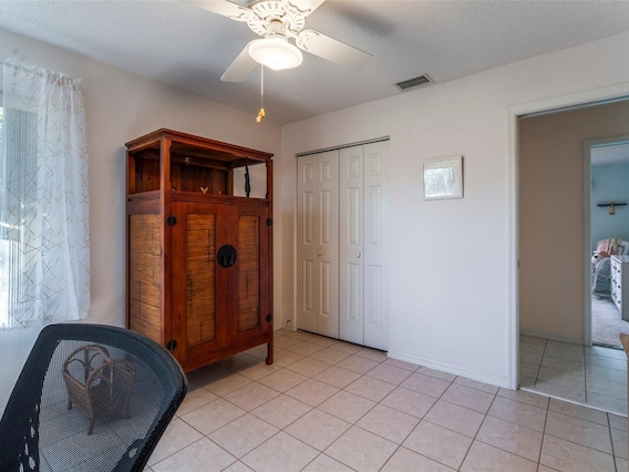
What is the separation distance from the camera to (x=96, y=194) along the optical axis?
2.41 meters

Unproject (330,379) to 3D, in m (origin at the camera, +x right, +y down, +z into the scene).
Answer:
(0.14, 1.16, 2.56)

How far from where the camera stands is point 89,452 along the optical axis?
2.08 ft

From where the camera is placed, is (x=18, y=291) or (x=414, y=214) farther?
(x=414, y=214)

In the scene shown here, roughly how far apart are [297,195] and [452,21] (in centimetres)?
231

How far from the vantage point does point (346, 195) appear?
3367mm

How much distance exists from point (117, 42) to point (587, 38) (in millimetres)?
3062

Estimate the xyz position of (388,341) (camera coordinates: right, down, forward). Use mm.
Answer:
(730, 1040, 3074)

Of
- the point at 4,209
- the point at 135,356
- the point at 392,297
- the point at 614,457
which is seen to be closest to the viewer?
the point at 135,356

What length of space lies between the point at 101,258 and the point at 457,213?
2799mm

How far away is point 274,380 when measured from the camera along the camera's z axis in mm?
2561

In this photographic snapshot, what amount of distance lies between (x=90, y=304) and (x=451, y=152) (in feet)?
9.80

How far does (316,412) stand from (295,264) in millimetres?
1940

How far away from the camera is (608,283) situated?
5.08 metres

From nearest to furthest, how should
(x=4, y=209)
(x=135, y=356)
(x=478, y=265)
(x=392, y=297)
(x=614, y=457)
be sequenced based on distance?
(x=135, y=356)
(x=614, y=457)
(x=4, y=209)
(x=478, y=265)
(x=392, y=297)

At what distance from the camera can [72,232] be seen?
7.20ft

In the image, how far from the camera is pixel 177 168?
2.82 meters

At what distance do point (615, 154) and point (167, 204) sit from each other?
17.8 feet

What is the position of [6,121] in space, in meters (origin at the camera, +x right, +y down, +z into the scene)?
(-1.84, -0.69, 1.97)

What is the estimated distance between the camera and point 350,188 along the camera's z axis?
333 centimetres

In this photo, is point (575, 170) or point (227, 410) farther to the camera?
point (575, 170)

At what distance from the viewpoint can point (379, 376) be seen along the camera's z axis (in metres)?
2.61

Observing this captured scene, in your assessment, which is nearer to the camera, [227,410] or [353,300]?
[227,410]
